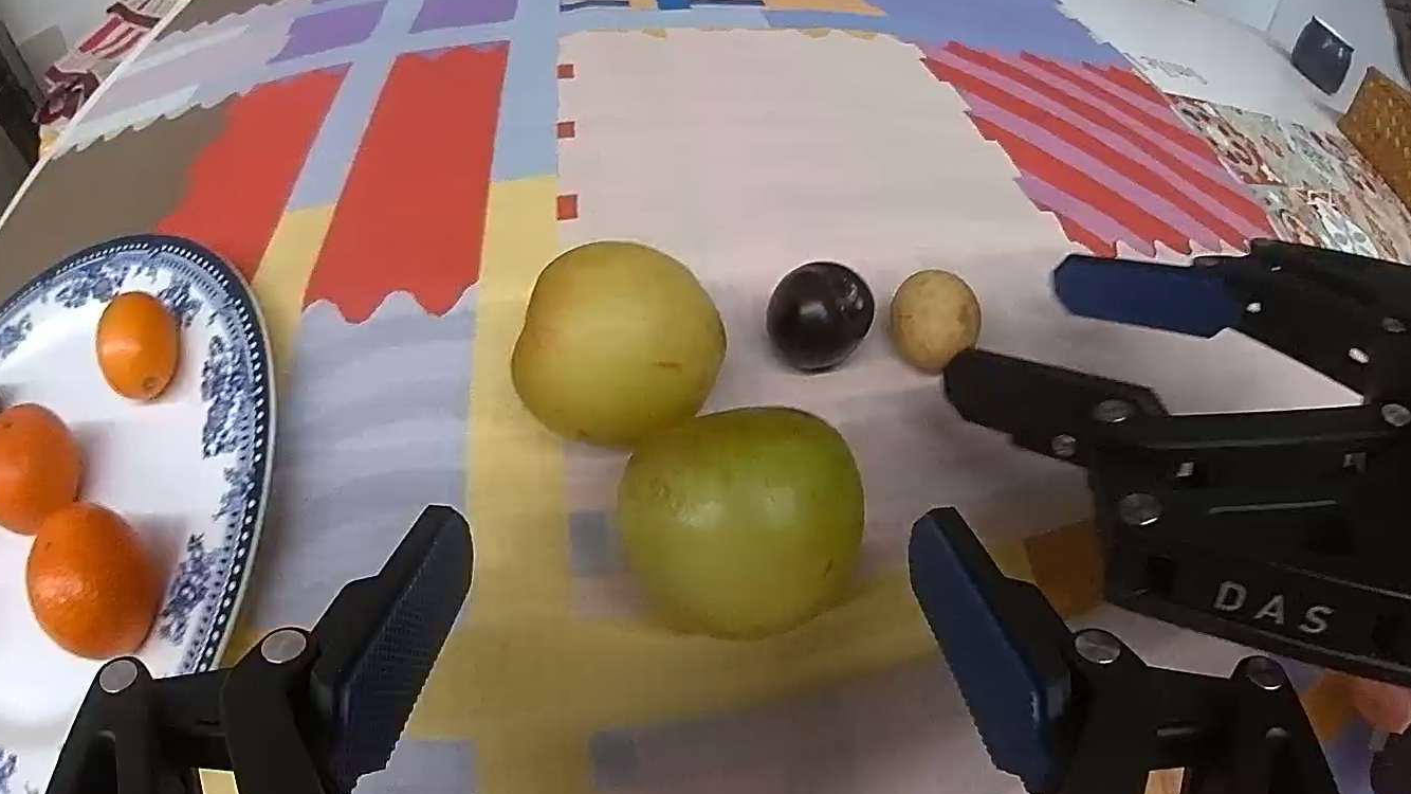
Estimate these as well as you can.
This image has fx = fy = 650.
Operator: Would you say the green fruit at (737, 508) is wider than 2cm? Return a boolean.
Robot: true
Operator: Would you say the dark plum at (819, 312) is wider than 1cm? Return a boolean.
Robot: true
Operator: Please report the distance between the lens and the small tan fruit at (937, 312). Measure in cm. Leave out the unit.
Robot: 16.4
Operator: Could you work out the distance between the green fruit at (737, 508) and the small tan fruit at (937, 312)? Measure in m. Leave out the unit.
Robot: 0.089
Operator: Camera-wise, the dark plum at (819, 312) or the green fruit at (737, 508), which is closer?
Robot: green fruit
